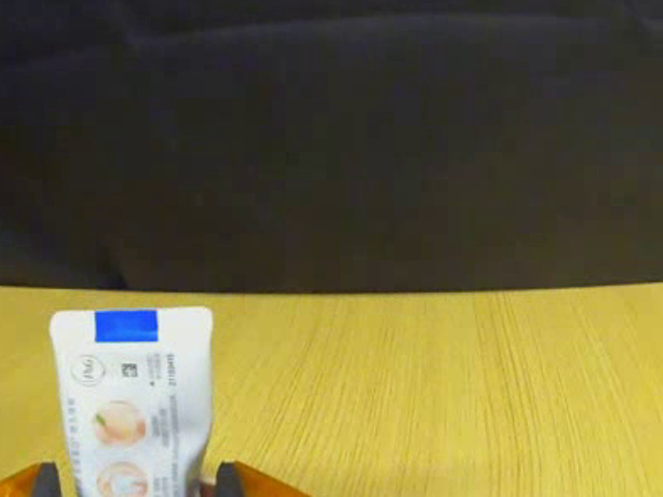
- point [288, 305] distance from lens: 18.0 inches
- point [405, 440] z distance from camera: 11.8 inches
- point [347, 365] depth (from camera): 14.7 inches
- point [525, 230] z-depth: 15.9 inches
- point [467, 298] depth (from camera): 17.3 inches
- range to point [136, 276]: 18.5 inches
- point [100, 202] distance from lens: 16.4 inches
